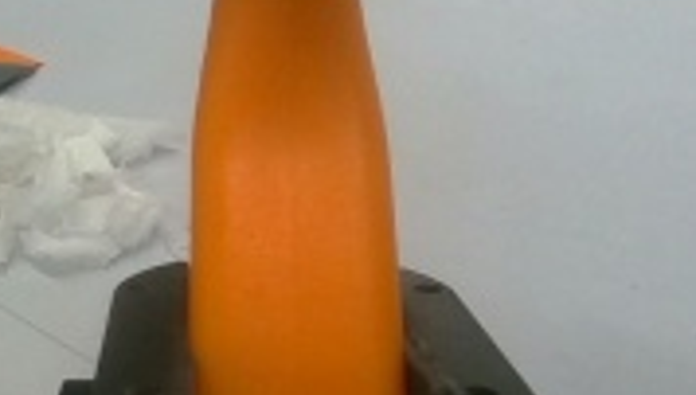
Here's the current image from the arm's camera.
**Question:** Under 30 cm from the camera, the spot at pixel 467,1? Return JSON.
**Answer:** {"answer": false}

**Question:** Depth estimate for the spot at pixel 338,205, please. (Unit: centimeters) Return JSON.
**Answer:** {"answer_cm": 8.9}

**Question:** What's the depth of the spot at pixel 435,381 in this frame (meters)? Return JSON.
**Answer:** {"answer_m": 0.080}

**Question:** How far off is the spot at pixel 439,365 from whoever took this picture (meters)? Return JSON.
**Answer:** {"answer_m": 0.083}

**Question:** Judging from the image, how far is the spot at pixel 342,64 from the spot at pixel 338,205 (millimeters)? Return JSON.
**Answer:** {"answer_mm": 17}

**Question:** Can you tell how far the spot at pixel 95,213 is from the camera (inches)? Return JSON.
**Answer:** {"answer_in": 11.5}

